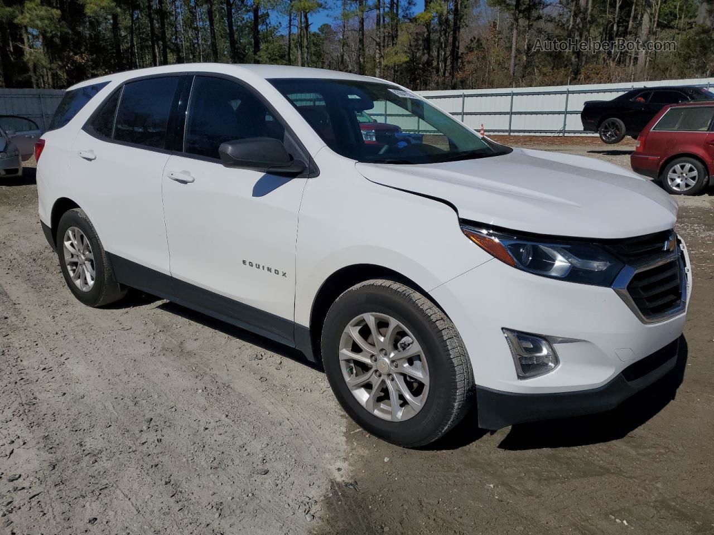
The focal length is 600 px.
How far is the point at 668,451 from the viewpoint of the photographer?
294cm

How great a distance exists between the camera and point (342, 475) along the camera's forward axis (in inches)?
110

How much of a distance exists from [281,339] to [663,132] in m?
9.44

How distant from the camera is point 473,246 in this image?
249 cm

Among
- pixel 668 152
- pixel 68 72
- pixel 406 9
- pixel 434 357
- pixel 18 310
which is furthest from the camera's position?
pixel 406 9

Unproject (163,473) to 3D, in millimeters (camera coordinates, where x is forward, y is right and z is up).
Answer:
(2793, -906, -969)

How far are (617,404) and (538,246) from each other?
79cm

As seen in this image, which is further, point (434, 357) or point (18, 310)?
point (18, 310)

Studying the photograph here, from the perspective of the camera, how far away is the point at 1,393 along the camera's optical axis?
3.52 metres

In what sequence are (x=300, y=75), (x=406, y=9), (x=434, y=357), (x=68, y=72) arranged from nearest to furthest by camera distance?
1. (x=434, y=357)
2. (x=300, y=75)
3. (x=68, y=72)
4. (x=406, y=9)

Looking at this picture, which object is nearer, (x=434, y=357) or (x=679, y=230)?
(x=434, y=357)

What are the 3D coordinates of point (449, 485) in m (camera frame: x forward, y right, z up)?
(2.71, 0.42, -0.99)

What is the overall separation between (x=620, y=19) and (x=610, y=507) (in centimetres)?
5411

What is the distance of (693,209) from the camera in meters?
9.04

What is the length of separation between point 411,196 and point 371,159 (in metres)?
0.52

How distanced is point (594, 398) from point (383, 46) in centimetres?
4905

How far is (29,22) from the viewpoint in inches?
1241

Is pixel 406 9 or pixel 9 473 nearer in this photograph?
pixel 9 473

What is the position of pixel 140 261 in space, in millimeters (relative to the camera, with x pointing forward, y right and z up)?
(4172, -1513, 45)

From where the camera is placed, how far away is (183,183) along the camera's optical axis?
12.1ft

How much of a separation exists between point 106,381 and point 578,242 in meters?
2.88

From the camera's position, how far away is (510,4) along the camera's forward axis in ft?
127

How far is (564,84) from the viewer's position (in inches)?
1452
